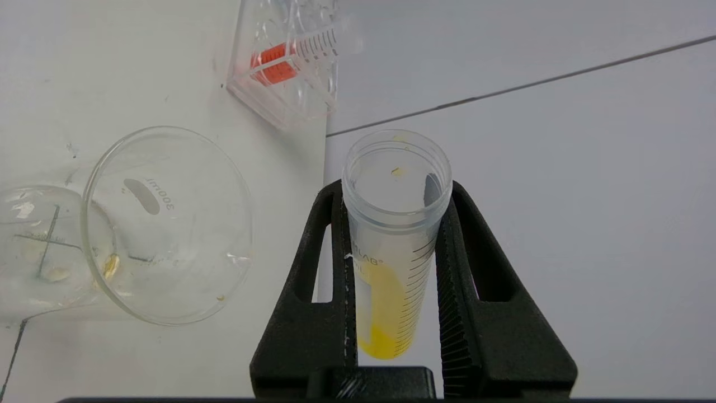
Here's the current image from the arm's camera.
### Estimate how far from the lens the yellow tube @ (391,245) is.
0.112 metres

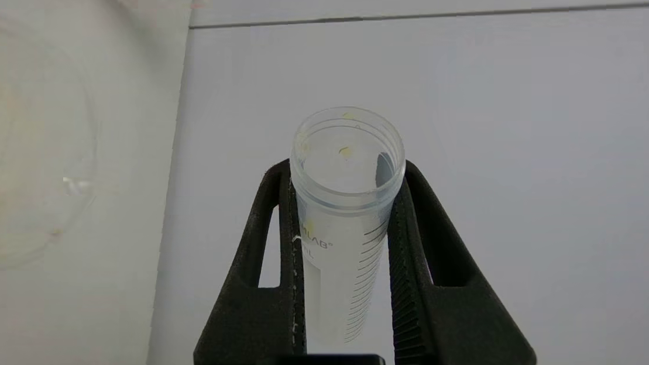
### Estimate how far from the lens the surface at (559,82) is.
0.365 metres

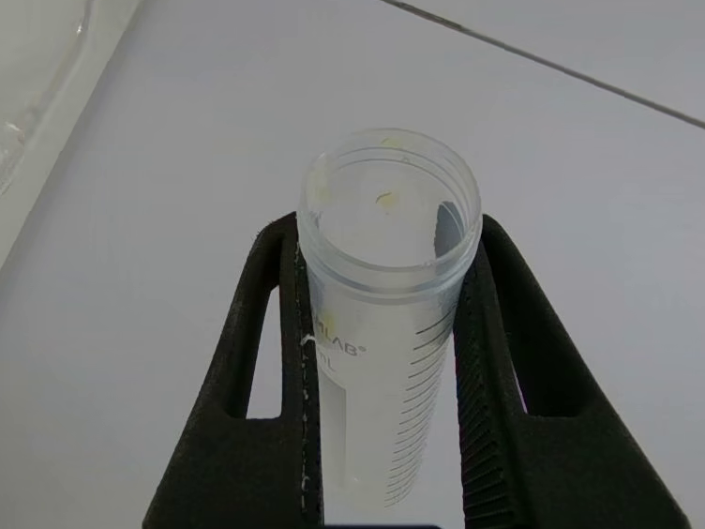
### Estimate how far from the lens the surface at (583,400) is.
0.111 metres

